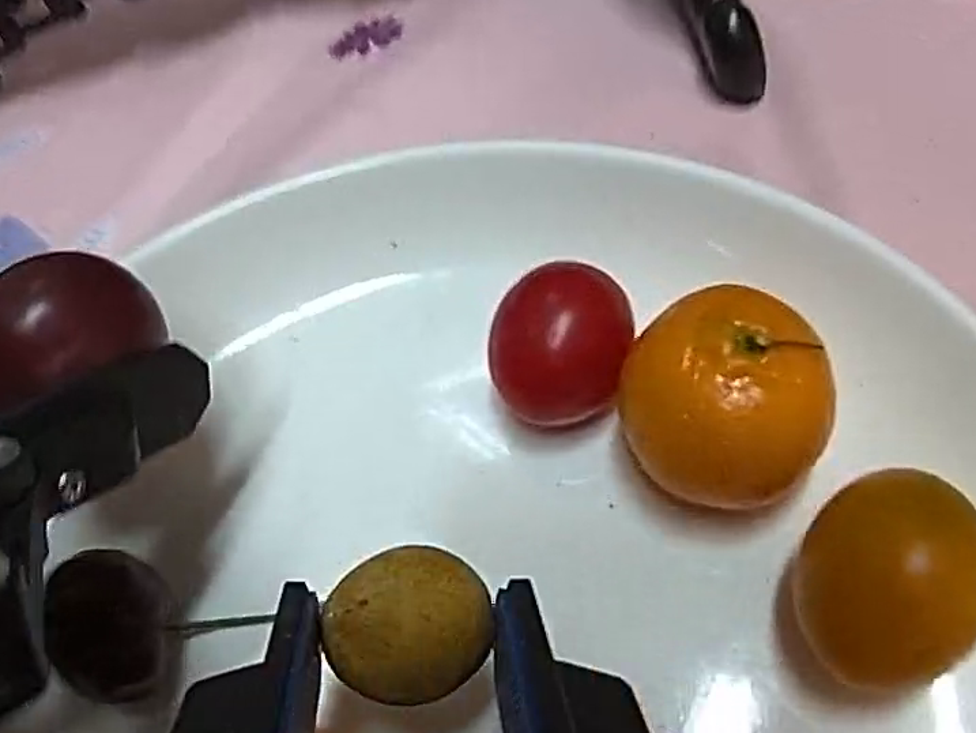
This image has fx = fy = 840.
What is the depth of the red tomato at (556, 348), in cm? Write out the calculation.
Actual size: about 3.2 cm
Opposite edges: (533, 422), (584, 264)
Size in the image = sqrt((584 - 533)^2 + (422 - 264)^2) = 166 px
Depth = focal length * actual size / size in the image = 840 * 3.2 / 166 = 16.2 cm
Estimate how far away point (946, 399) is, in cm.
13.4
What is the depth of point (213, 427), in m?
0.189
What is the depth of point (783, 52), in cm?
22.8
